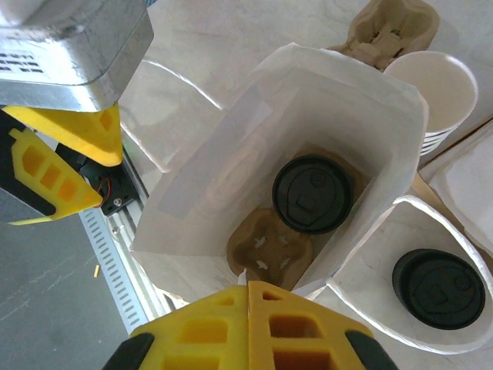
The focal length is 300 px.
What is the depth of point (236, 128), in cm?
26.9
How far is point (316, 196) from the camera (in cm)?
32.3
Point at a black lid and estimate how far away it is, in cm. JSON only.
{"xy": [437, 285], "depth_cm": 34.5}
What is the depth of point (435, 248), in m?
0.413
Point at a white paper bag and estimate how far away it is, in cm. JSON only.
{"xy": [306, 96], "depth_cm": 30.8}
